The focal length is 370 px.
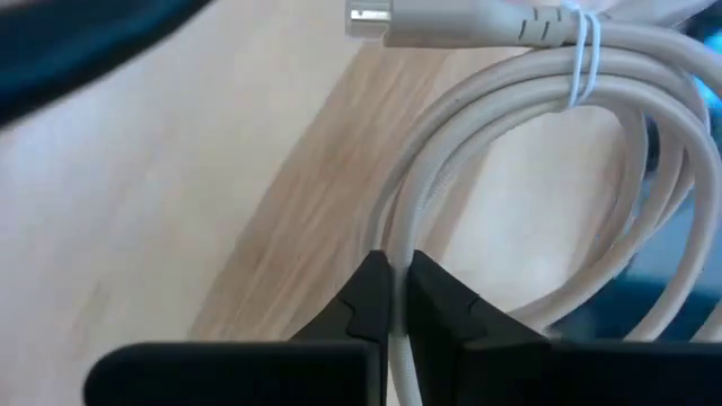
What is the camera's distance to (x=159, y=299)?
0.146 m

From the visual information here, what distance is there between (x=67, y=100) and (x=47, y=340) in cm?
8.6

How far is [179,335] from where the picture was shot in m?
0.149

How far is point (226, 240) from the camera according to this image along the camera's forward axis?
0.156 m

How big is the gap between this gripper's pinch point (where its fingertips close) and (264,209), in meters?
0.078

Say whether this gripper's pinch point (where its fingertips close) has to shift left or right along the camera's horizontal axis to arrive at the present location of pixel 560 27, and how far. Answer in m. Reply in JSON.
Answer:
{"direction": "right", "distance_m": 0.038}

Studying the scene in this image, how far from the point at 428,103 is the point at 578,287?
0.120 metres

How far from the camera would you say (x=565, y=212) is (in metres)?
0.258

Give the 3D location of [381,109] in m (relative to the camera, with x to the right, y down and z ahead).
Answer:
(0.010, -0.050, 0.190)

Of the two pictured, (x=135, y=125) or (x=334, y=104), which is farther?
(x=334, y=104)

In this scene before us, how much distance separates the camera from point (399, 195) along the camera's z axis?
9.7 centimetres

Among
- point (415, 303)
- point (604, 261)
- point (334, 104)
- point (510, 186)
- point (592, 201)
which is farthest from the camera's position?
point (592, 201)

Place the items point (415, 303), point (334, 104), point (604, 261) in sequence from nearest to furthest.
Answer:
point (415, 303) < point (604, 261) < point (334, 104)

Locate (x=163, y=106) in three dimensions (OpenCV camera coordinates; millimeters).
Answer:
(-80, -40, 144)

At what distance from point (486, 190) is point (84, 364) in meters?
0.212

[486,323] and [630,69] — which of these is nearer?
[486,323]

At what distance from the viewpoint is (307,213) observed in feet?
0.565

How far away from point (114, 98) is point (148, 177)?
0.032 meters

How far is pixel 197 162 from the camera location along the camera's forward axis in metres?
0.151

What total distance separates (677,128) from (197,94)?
166mm

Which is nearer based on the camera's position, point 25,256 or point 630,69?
point 630,69

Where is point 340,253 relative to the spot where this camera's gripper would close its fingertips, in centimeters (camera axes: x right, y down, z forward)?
(-2.1, 0.4, 7.0)

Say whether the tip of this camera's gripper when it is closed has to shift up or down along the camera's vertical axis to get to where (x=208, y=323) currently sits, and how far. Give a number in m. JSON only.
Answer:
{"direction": "down", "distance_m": 0.030}

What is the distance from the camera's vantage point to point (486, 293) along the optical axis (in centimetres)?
22.6

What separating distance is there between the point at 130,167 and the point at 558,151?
254mm

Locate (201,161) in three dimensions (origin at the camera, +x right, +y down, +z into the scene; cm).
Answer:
(-6.7, -1.9, 15.1)

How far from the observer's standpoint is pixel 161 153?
145mm
